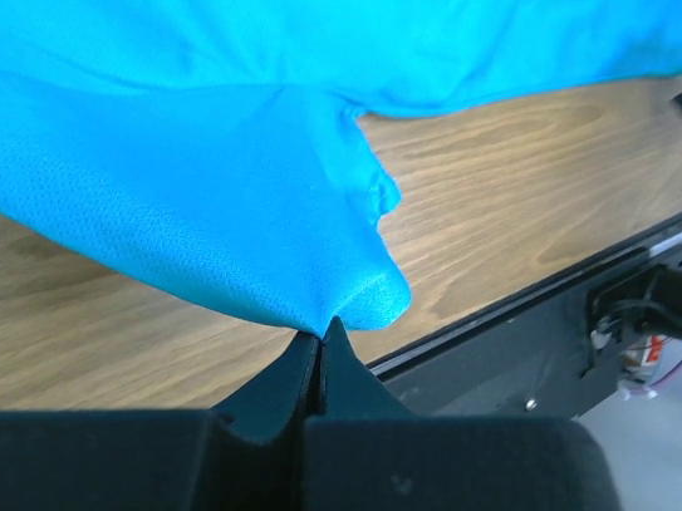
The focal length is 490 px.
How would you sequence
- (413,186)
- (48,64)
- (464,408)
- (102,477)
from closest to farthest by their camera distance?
(102,477)
(48,64)
(413,186)
(464,408)

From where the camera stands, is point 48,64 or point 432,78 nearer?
point 48,64

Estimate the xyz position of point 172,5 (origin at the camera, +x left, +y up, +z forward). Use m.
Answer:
(0.063, 0.094, 0.185)

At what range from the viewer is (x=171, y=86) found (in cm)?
19.2

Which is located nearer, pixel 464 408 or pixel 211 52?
pixel 211 52

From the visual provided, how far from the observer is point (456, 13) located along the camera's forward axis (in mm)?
270

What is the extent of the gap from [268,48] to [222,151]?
5.6 cm

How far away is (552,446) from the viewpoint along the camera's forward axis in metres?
0.031

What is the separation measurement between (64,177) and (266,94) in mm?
95

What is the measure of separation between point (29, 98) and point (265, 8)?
3.90 inches

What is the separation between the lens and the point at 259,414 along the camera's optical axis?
2.99 inches

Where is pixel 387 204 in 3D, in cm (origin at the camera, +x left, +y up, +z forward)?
(-2.3, 2.6, 24.8)

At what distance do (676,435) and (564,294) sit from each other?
34.5 centimetres

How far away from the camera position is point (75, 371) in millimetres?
196

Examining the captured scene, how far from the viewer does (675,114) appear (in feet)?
1.448

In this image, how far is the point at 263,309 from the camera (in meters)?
0.144

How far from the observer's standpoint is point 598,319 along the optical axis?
40.7cm

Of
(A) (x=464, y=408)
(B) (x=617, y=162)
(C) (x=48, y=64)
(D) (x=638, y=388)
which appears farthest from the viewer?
(D) (x=638, y=388)

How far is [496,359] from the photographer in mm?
349

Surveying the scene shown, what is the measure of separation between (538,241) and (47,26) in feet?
1.037

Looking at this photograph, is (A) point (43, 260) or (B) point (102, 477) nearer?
(B) point (102, 477)

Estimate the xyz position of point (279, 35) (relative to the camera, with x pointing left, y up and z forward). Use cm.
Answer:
(2.6, 9.4, 21.2)

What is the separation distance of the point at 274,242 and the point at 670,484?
0.664 m
